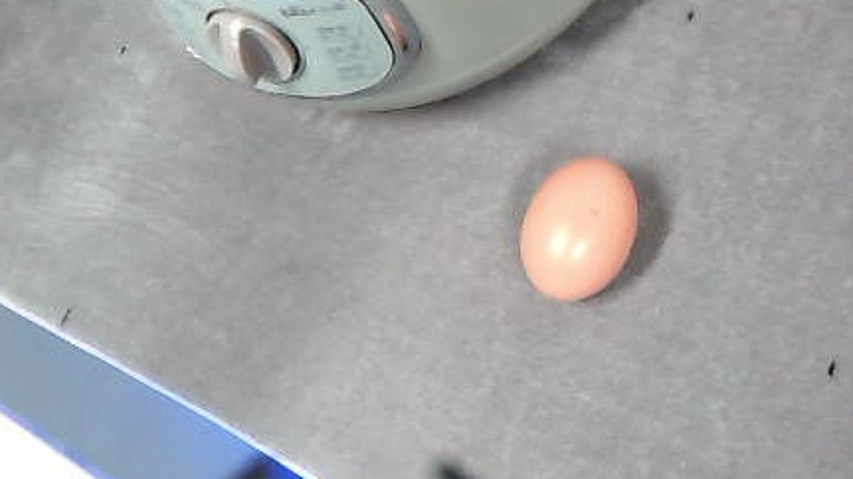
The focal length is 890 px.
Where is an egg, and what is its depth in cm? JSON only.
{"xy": [580, 222], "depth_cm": 34.2}
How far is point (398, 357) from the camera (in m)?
0.39
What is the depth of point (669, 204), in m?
0.37
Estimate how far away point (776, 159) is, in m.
0.36
